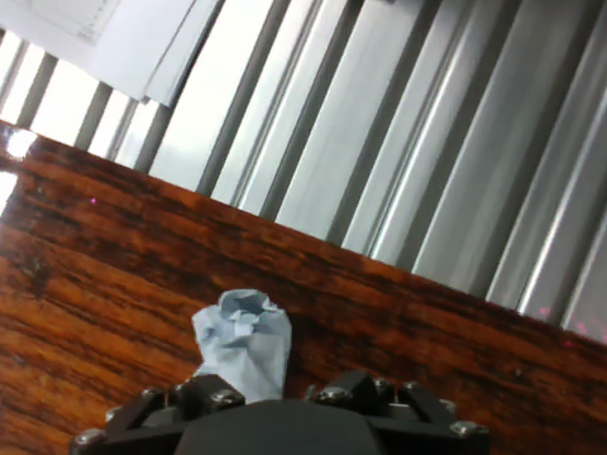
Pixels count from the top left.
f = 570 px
What's the 3D distance point (396, 365) to point (444, 22)? No need to be exact. Tell me briefly. -> The actual distance between point (396, 365) and point (444, 22) is close to 193 mm.
If I'm looking through this camera, how far away is point (15, 244)? No need to be exact. Tell me briefly. -> Point (15, 244) appears at a camera distance of 337 mm.
Please compute the straight-line distance between point (557, 310) and point (512, 215). No need to be exact. Tell me briefly. -> Straight-line distance, point (557, 310) to point (512, 215): 55 mm.
How far from the camera would you say point (557, 310) is? No need to be exact. Tell me briefly. -> Seen from the camera, point (557, 310) lies at a depth of 307 mm.
